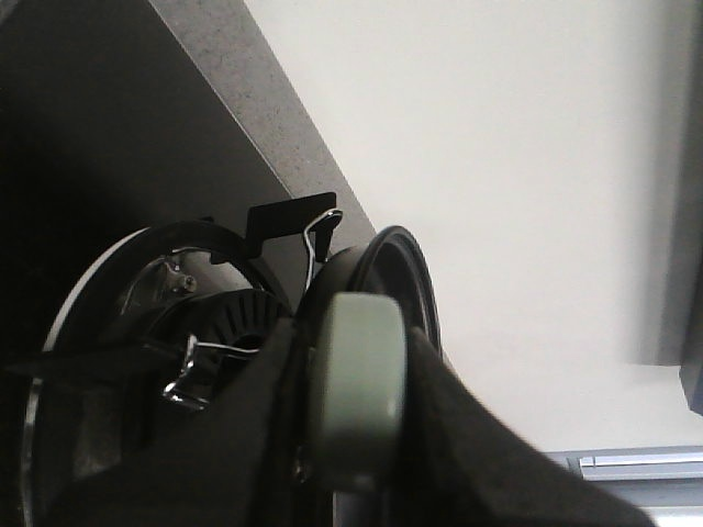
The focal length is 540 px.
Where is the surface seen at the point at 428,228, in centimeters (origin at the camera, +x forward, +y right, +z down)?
(56.2, 8.0, -1.1)

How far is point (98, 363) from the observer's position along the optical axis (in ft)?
0.48

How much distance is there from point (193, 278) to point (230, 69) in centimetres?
15.5

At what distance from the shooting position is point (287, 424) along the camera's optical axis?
0.09 metres

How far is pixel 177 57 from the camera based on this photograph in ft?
0.94

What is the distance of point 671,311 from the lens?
0.65m

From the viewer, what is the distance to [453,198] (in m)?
0.52

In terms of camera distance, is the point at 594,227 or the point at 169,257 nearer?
the point at 169,257

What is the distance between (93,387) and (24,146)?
0.09 metres

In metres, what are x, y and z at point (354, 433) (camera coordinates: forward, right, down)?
(0.091, 0.000, 0.033)

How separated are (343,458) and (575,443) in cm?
112.8

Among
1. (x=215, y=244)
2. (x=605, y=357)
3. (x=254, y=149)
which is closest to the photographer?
(x=215, y=244)

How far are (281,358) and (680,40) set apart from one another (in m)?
0.39

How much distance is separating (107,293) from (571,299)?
1.887ft

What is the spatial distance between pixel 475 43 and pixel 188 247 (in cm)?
25.5

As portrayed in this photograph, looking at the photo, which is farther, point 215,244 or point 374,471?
point 215,244

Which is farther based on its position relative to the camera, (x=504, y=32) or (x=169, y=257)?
(x=504, y=32)

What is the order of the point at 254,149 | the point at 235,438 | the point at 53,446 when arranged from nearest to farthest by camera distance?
the point at 235,438 → the point at 53,446 → the point at 254,149

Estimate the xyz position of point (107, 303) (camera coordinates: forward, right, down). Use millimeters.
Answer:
(193, -87, 23)

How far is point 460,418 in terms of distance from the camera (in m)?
0.08

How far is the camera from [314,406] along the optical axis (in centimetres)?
9.4

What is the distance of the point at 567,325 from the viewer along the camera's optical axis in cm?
70.2

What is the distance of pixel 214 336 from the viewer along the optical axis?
0.20 m
